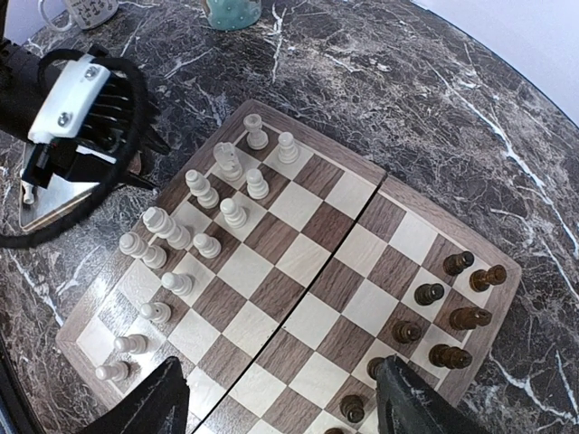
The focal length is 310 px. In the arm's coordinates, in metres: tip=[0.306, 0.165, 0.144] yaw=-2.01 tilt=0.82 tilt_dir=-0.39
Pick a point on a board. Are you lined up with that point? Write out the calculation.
Board: at (298, 258)
Where the gripper would land if lowered vertically: (292, 354)
Offset right in the picture ≈ 0.005 m
Offset up in the picture ≈ 0.067 m
Picture right, in the arm's axes = (cos(yaw), sin(yaw)) = (cos(-2.01), sin(-2.01)) = (-0.425, -0.905)
Picture up, in the arm's axes = (-sin(yaw), cos(yaw)) = (0.905, -0.425)
Move = offset right × picture right + offset up × picture up = 0.005 × (-0.425, -0.905) + 0.067 × (0.905, -0.425) = (0.059, -0.033) m
Goal = tip + move = (0.306, 0.165) + (0.059, -0.033) = (0.365, 0.132) m
Length of the move = √(0.059² + (-0.033)²) = 0.068 m
Lined up (within 0.02 m)? 0.068 ≥ 0.02, so no
